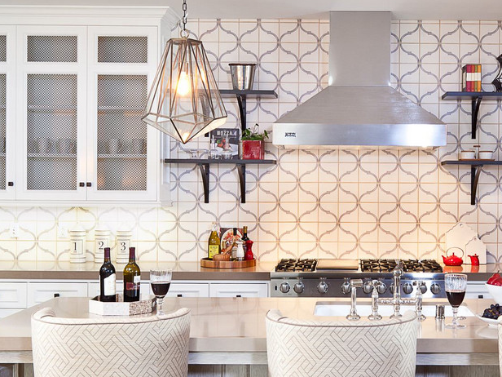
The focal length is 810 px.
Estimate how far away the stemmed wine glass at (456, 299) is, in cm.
295.1
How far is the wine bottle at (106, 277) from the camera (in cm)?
294.9
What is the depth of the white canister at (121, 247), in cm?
537.9
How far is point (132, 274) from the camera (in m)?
2.976
